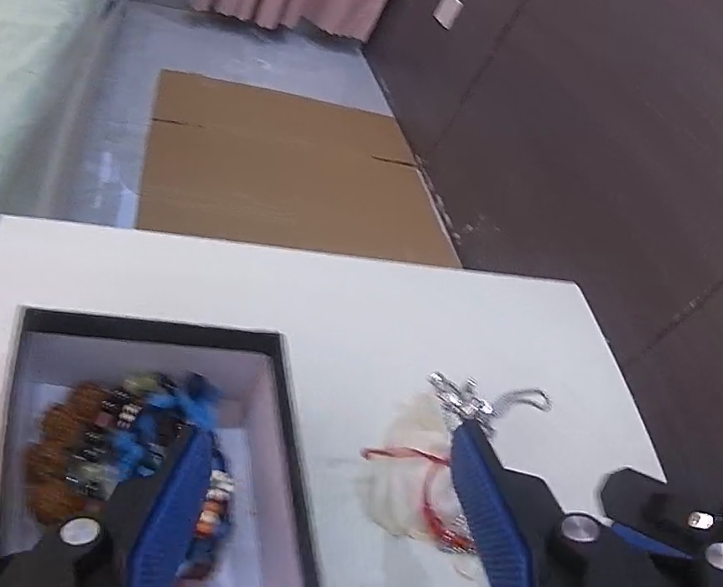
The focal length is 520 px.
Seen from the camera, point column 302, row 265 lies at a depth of 32.0 cm.
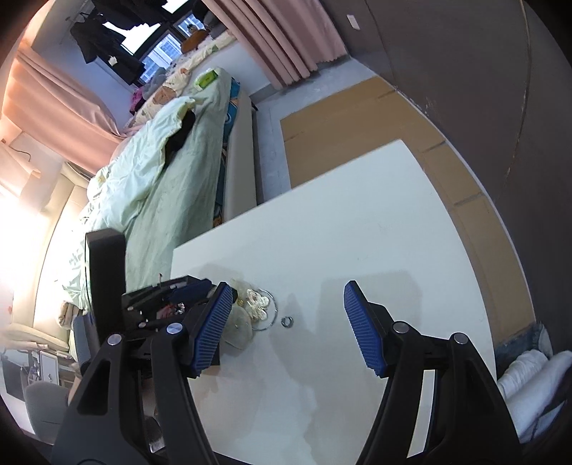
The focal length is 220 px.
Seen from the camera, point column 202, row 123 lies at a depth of 74.4 cm.
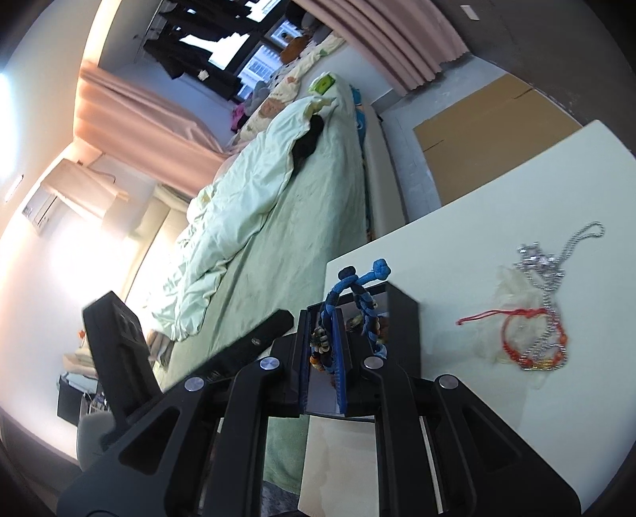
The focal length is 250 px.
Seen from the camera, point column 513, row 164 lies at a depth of 59.9 cm.
